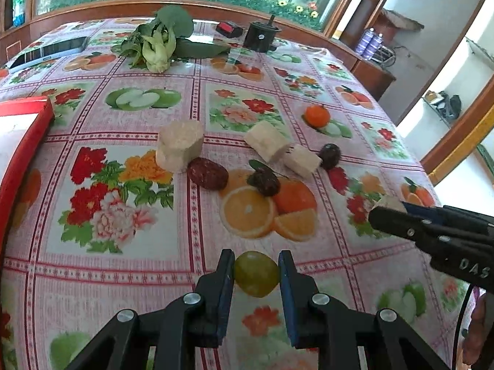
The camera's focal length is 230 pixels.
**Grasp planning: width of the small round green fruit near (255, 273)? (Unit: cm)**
2.5 centimeters.

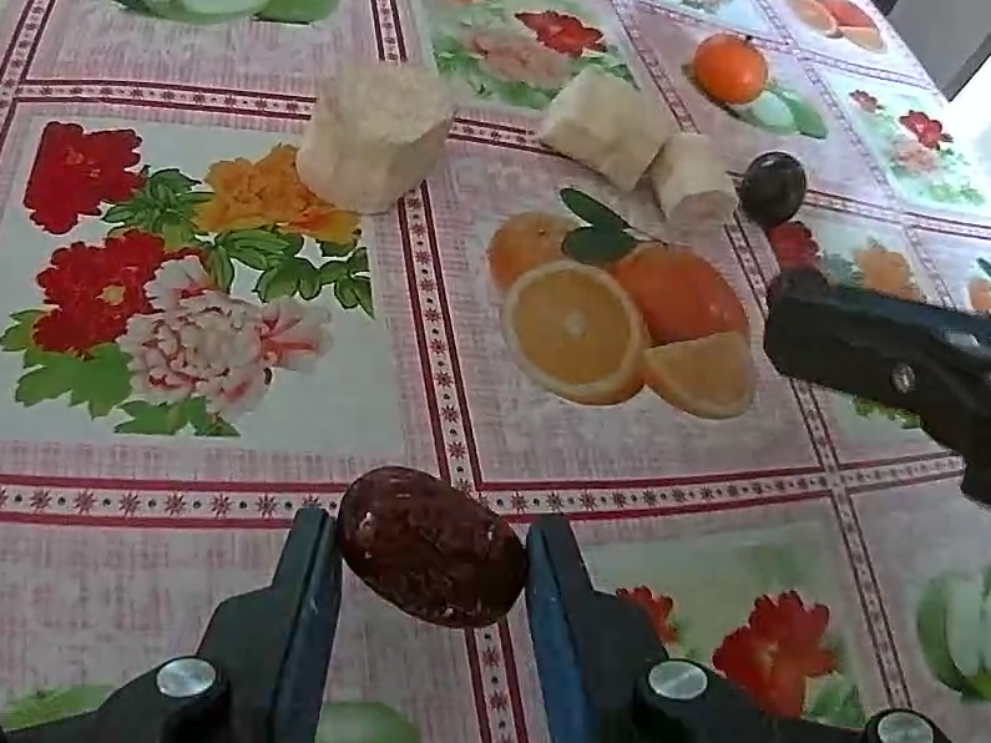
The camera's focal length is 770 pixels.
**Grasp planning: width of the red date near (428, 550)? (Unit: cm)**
2.1 centimeters.

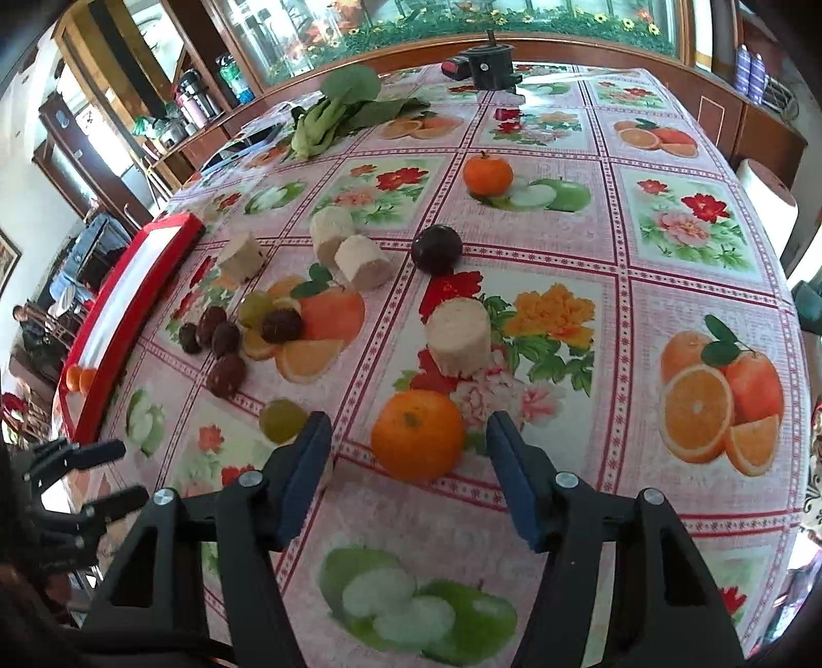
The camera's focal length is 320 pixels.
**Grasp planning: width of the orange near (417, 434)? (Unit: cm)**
3.4 centimeters.

